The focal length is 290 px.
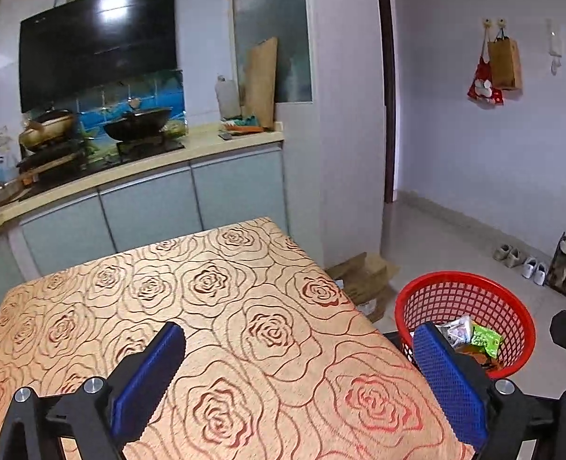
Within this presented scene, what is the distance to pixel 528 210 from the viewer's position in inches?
53.99

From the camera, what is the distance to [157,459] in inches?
6.95

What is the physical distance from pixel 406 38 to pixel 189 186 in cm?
203.4

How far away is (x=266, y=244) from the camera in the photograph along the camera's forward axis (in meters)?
0.517

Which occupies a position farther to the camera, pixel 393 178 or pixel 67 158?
pixel 393 178

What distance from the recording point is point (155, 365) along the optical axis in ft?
0.264

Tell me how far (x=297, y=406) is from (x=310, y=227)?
0.948 m

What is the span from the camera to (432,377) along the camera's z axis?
8.5 centimetres

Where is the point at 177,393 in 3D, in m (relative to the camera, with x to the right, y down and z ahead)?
(-0.110, 0.163, 0.247)

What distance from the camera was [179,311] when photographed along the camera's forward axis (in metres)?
0.363

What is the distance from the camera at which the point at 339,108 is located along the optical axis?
91.5 cm

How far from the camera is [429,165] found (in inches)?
81.30

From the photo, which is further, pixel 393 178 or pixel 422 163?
pixel 393 178

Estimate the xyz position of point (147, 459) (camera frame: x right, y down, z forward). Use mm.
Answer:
(-124, 199, 175)

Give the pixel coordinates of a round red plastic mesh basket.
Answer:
(467, 301)

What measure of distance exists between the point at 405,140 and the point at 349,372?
2346mm

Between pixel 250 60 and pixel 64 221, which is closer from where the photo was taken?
pixel 64 221

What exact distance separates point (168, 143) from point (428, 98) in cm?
184.1
